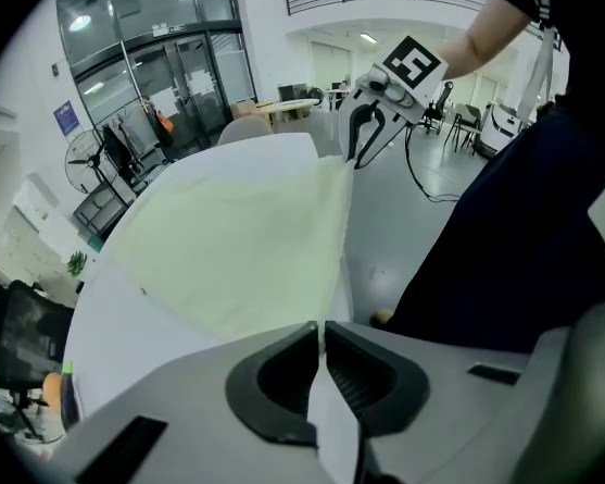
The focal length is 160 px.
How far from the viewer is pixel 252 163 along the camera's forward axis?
415 mm

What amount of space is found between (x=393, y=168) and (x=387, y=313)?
1.703 meters

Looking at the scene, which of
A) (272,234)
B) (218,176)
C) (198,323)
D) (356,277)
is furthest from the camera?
(356,277)

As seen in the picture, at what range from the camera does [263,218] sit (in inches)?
10.22

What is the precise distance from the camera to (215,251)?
235mm

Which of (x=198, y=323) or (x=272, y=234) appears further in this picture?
(x=272, y=234)

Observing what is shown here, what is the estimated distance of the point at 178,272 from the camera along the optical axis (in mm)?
224

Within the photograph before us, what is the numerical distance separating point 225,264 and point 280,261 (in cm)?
8.1

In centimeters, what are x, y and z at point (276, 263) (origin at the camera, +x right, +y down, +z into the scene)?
(-3.3, 2.8, 20.8)

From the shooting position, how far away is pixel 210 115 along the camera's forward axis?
9.185 feet

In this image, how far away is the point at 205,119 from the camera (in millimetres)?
2770

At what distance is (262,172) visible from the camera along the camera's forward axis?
0.374 metres

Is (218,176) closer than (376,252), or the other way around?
(218,176)

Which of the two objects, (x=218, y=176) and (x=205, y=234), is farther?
(x=218, y=176)

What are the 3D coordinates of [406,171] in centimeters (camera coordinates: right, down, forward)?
(122.1, -85.1, 162.8)

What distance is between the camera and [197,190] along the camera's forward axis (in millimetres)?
356

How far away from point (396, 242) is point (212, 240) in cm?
120.6

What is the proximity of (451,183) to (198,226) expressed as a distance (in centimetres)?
234.7

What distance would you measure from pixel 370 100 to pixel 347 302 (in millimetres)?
272

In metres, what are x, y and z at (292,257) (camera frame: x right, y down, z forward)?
(-0.013, 0.020, 0.210)

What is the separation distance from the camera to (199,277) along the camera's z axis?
0.214 meters

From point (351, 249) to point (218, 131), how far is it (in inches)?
155.34

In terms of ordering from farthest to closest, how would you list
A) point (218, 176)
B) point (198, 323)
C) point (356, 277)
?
point (356, 277)
point (218, 176)
point (198, 323)
